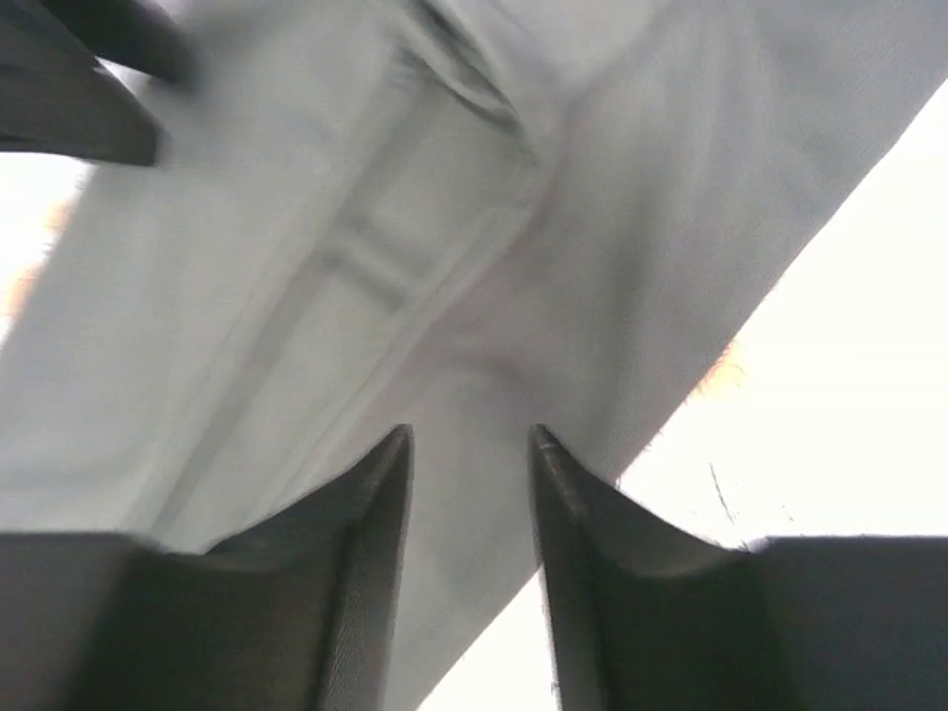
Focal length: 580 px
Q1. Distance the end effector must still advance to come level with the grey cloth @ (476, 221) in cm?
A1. 9.0

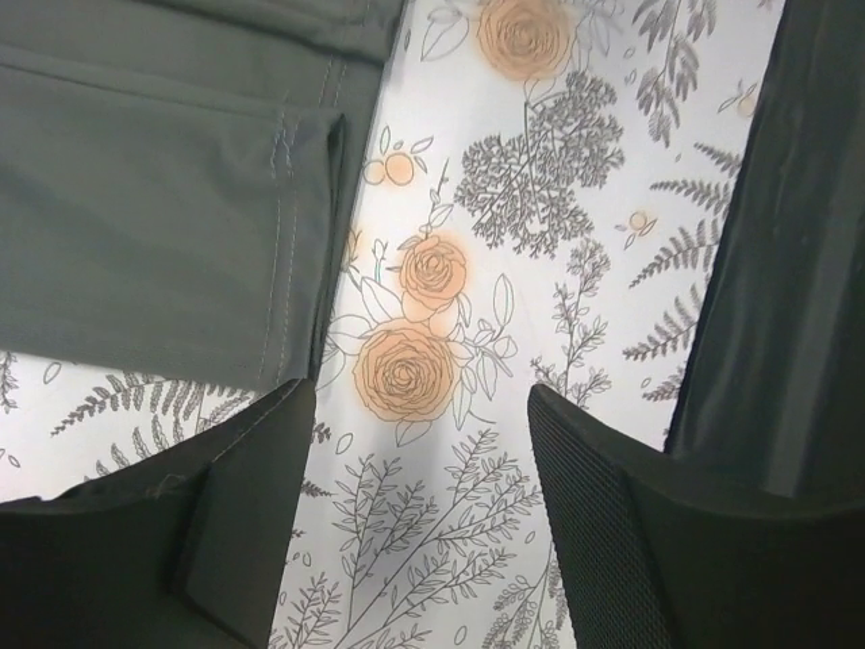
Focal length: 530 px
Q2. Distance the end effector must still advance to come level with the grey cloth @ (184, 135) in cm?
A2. 10.0

